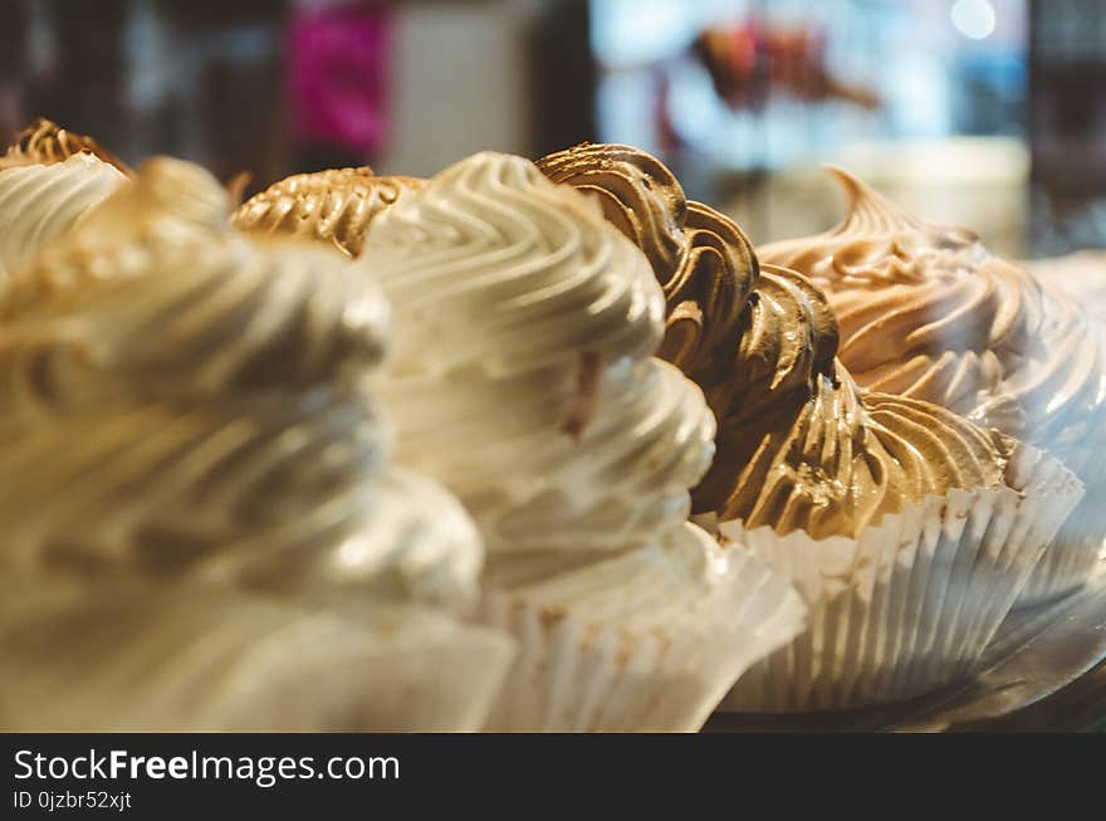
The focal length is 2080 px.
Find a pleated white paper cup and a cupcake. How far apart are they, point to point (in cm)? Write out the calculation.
Pleated white paper cup: at (906, 591), depth ≈ 40.4 cm
Cupcake: at (566, 449), depth ≈ 32.6 cm
Difference across the image ≈ 7.3 cm
Depth difference = 40.4 − 32.6 = 7.8 cm
Distance = √(difference across the image² + depth difference²) = √(7.3² + 7.8²) = 10.7 cm
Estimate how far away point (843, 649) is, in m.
0.399
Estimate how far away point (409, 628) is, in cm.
28.3
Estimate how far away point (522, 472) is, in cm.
32.2
